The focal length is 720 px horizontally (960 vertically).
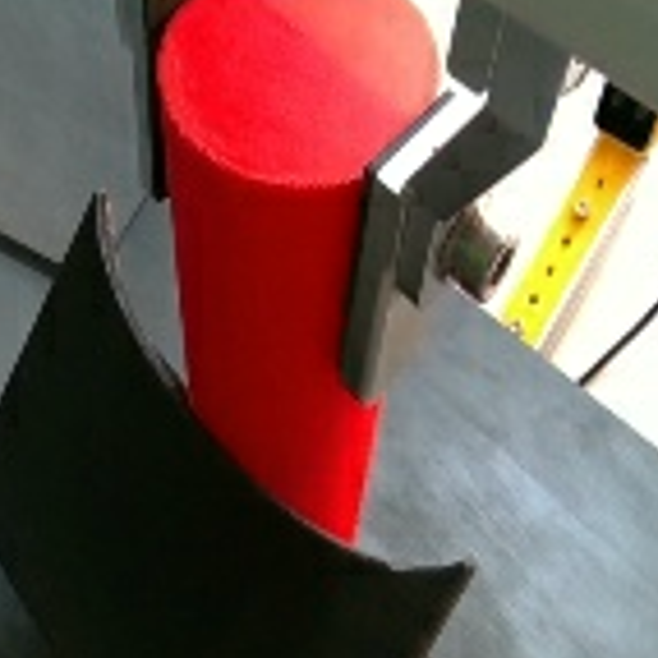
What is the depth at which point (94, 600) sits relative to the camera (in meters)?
0.164

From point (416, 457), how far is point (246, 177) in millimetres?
326

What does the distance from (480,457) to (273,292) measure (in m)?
0.329

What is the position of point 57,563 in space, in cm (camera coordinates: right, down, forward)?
(-6.7, 4.4, 17.0)

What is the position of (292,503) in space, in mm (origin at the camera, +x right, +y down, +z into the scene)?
(-8, 30, 161)

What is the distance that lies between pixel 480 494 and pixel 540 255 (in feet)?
0.665

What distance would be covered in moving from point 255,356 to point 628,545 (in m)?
0.339

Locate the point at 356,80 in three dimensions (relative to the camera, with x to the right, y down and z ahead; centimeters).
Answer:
(0.4, -3.2, 12.7)

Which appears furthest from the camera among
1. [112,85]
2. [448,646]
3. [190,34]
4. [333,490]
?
[112,85]

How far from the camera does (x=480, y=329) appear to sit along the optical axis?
502mm

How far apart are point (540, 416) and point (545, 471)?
1.35 inches

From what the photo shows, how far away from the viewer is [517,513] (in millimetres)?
413

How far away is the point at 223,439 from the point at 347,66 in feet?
0.206

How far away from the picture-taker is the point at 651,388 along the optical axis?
1.863ft

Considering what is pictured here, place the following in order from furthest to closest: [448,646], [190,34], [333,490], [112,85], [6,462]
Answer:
[112,85], [448,646], [6,462], [333,490], [190,34]

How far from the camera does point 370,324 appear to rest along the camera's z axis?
0.404 ft

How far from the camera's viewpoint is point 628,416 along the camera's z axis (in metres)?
0.567

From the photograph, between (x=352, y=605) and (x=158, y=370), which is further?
(x=158, y=370)

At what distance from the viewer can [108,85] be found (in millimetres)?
516

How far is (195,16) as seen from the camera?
13.3cm

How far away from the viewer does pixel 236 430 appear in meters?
0.149

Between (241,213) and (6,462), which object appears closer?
(241,213)
